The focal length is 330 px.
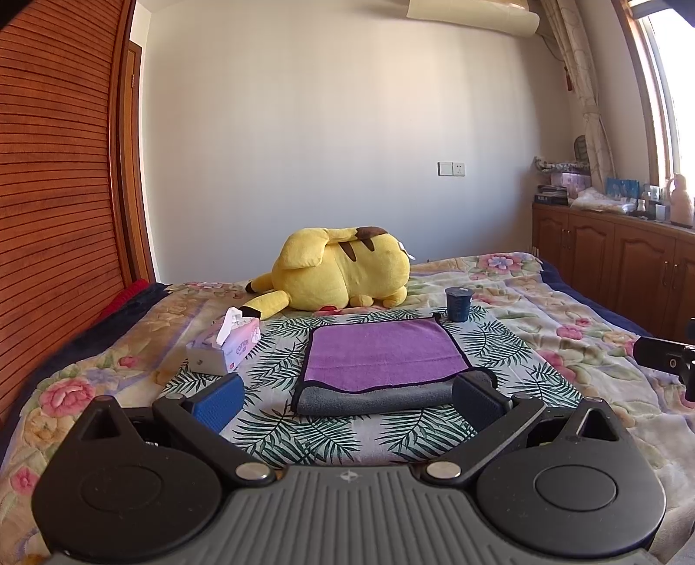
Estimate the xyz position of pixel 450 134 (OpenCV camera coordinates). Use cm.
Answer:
(58.4, -98.2, 165.4)

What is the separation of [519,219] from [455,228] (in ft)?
1.500

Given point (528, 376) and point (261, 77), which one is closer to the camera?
point (528, 376)

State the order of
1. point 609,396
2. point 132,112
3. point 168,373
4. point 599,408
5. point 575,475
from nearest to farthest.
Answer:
point 575,475, point 599,408, point 609,396, point 168,373, point 132,112

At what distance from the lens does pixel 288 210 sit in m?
1.771

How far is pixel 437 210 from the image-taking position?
1.800 metres

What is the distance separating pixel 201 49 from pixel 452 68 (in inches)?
61.35

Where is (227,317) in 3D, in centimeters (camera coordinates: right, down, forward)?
(-22.6, 3.0, 56.2)

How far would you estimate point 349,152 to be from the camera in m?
1.680

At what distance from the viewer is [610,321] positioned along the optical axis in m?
0.640

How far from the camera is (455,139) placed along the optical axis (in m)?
1.665

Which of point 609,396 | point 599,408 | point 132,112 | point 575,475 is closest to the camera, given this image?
point 575,475

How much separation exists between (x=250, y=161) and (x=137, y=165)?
2.431ft

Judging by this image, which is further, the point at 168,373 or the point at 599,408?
the point at 168,373

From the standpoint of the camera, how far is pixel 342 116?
1.610m

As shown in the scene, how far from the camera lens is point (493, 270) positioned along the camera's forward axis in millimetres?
1085

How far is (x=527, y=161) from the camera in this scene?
1698 millimetres

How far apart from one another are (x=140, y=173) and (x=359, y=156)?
1.359 meters

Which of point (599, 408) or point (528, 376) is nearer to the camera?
point (599, 408)

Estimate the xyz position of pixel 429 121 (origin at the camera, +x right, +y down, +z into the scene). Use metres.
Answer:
(0.456, -1.046, 1.629)

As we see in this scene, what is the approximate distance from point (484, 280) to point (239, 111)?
1590 mm

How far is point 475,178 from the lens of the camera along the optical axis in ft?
5.708

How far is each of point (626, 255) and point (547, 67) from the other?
1.473m
